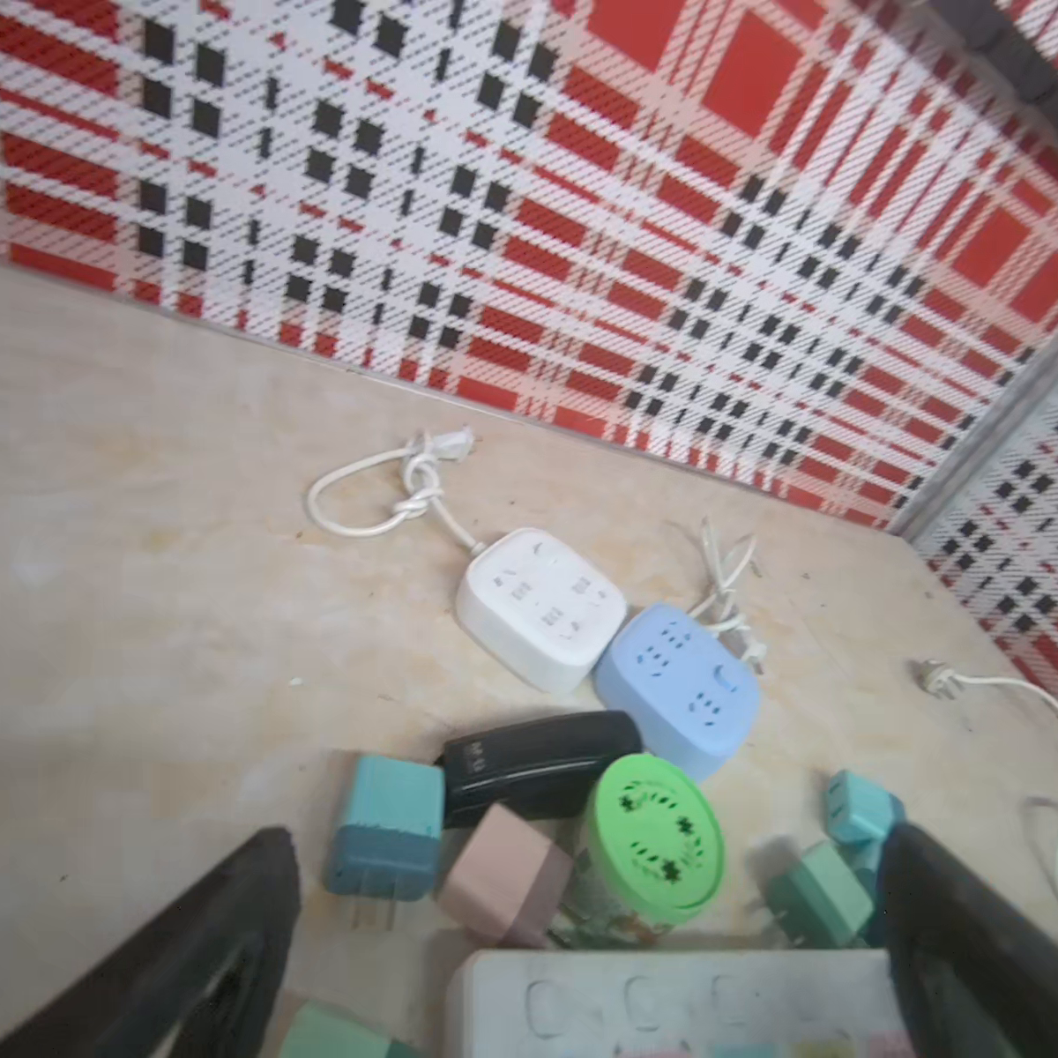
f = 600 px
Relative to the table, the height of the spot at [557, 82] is 261 mm.
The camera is 275 mm above the table.
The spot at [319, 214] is 96 mm above the table.
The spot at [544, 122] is 232 mm above the table.
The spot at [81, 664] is 0 mm above the table.
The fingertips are 188 mm off the table.
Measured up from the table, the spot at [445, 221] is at 130 mm.
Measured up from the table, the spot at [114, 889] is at 0 mm.
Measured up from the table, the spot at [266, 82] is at 170 mm.
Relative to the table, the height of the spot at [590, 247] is 159 mm.
